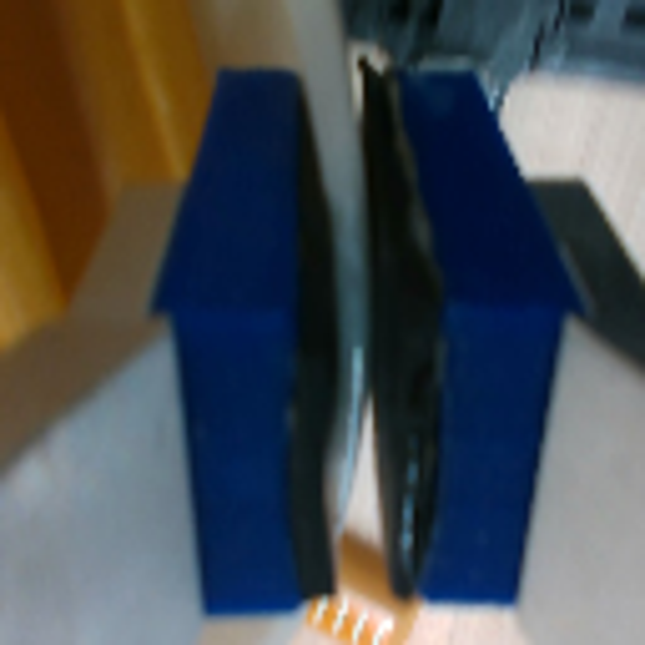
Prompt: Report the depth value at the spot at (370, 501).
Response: Approximately 42.0 centimeters

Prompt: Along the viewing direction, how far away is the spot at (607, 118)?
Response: Approximately 33.5 centimeters

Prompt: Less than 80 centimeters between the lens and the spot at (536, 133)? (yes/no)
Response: Yes

